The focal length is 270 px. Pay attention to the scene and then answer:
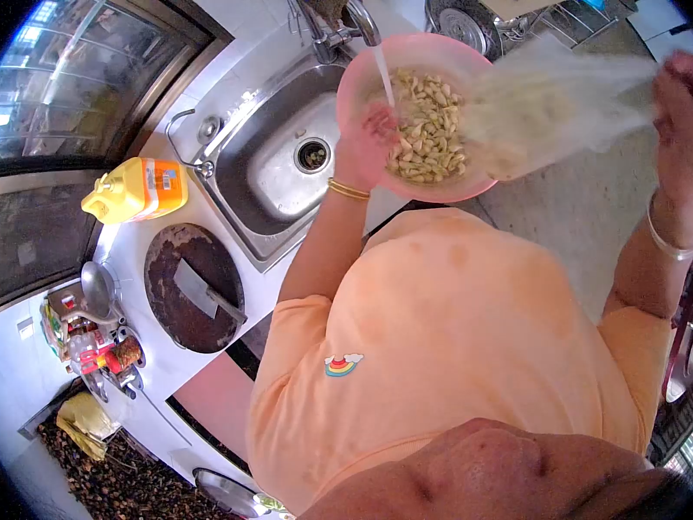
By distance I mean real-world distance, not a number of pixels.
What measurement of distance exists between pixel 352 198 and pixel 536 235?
1.374m

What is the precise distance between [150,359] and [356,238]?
1138mm

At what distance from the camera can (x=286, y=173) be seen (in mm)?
752

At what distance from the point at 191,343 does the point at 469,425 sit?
85.4 centimetres

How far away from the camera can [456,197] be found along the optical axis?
435 millimetres

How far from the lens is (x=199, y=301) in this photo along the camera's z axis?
0.647 metres

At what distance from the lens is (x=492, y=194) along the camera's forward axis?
4.253ft

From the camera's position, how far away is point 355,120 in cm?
37.3

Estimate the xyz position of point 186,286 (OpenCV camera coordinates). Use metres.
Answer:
(-0.452, 0.074, 0.648)

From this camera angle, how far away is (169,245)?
634mm

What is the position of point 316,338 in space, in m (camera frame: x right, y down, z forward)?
(-0.032, 0.083, 0.273)

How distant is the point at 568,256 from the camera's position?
1082 millimetres

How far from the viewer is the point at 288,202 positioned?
0.773 meters

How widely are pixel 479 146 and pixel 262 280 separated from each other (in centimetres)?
56.8

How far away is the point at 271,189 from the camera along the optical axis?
0.763 m

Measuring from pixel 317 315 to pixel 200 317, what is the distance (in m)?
0.527

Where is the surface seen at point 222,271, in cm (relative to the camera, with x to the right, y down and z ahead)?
(-31.3, 2.8, 62.0)

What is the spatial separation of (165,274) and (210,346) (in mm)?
256
